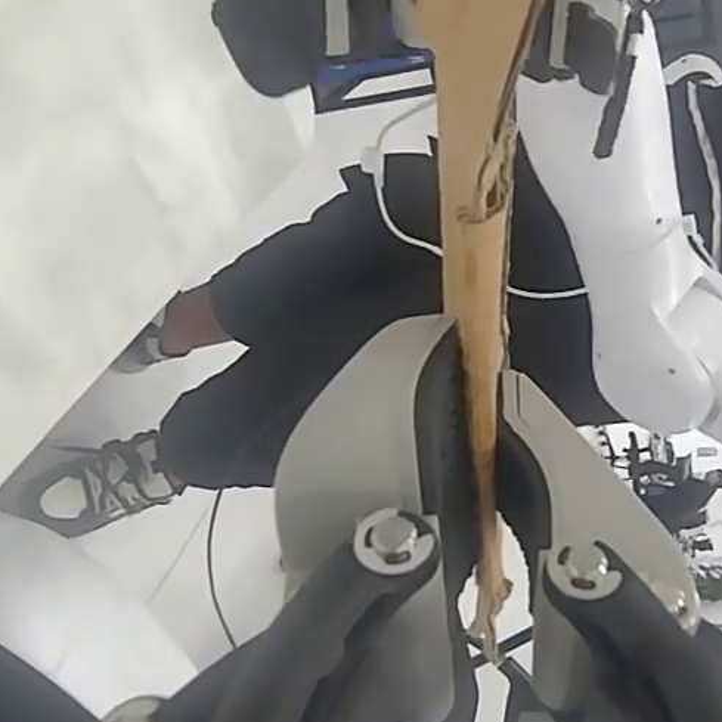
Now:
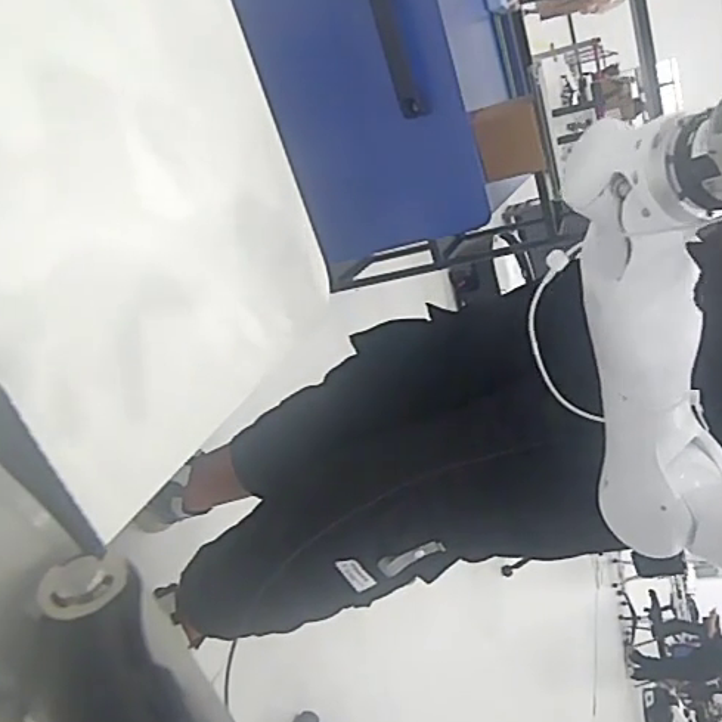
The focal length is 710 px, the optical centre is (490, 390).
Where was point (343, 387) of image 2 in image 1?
[329, 231]
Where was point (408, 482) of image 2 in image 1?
hidden
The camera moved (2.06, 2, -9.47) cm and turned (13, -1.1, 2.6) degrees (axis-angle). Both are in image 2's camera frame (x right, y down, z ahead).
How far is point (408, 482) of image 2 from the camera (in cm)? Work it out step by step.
Match in image 1: hidden, so can't triangulate
Depth ≈ 96.1 cm
